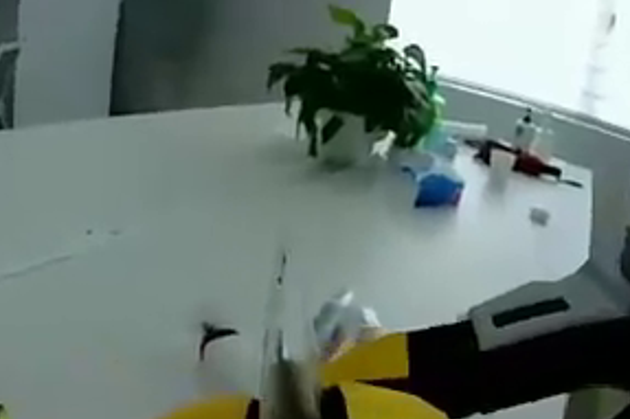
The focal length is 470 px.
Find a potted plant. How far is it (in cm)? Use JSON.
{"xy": [369, 88], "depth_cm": 100.6}
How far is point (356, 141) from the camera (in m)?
1.038
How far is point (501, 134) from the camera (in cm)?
231.3
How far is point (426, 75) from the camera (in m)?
1.153
